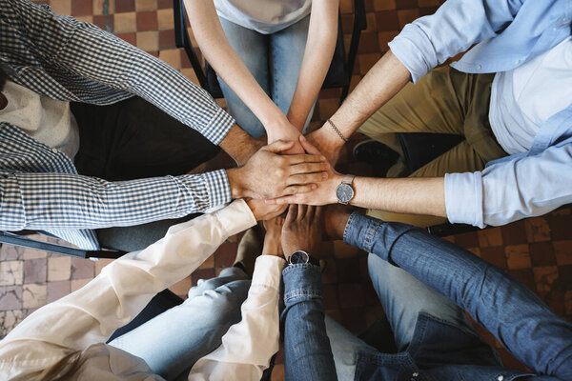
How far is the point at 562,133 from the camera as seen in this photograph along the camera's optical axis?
1088 millimetres

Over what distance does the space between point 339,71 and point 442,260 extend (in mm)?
818

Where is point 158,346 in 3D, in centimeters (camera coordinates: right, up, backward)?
(-40, -50, -123)

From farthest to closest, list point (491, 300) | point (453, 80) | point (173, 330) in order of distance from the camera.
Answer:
1. point (453, 80)
2. point (173, 330)
3. point (491, 300)

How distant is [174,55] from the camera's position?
2.14 m

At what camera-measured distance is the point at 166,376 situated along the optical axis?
121 centimetres

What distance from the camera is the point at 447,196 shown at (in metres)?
1.18

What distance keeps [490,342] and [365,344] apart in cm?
86

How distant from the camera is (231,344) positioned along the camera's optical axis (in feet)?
3.60

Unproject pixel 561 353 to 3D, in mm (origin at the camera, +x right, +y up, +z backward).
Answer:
(653, -388, -918)

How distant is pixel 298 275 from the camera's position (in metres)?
1.22

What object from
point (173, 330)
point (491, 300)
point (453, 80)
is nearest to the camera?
point (491, 300)

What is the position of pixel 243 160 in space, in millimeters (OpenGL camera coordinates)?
(-158, 112, -1437)

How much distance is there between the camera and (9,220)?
43.4 inches

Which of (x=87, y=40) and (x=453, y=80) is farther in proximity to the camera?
(x=453, y=80)

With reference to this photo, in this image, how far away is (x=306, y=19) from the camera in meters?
1.54

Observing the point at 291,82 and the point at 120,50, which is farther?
the point at 291,82

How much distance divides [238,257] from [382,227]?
0.74 metres

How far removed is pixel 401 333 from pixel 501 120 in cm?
80

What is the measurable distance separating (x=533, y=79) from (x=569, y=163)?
294 mm

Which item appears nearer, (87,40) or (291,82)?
(87,40)

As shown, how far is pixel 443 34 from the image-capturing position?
3.93ft

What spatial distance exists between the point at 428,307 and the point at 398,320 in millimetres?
114
